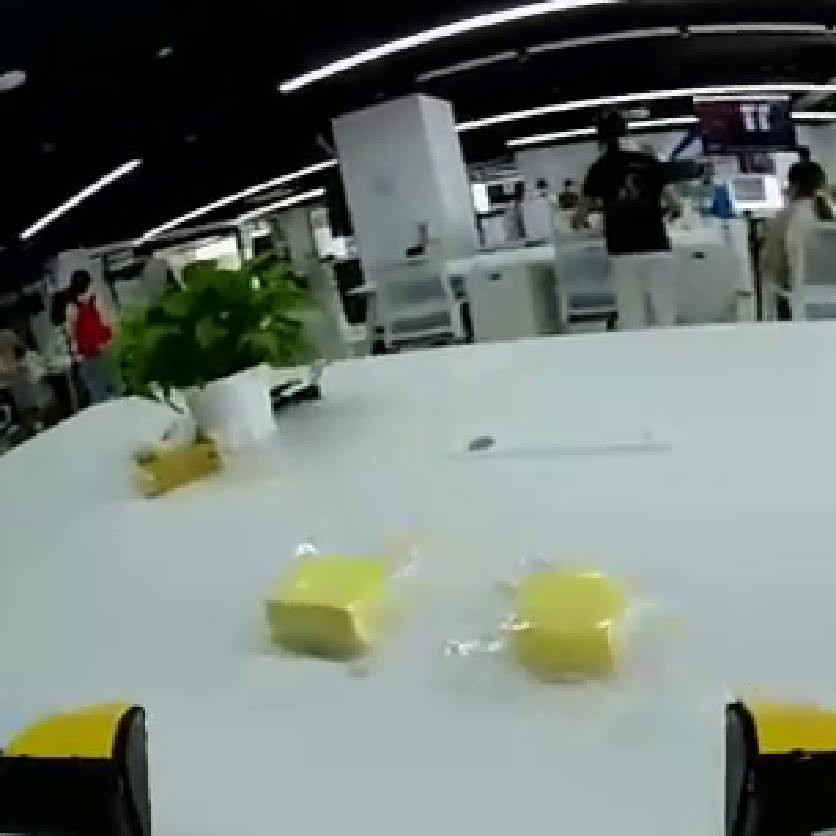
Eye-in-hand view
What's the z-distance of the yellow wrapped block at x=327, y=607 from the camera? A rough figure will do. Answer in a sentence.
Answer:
The depth is 415mm.
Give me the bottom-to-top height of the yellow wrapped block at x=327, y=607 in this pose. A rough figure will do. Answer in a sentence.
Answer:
I'd say 42mm.
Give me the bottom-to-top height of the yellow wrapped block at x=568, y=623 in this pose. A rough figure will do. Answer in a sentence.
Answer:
It's 41mm tall.
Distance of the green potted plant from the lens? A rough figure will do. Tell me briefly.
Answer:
Roughly 824mm.
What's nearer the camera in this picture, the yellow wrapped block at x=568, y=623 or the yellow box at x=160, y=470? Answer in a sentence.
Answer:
That's the yellow wrapped block.
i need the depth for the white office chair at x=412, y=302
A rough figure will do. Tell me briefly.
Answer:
Approximately 3734mm.
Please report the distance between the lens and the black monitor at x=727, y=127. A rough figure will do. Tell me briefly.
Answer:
Approximately 2671mm.
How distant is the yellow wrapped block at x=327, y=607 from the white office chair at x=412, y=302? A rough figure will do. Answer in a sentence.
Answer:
The distance is about 3513mm.
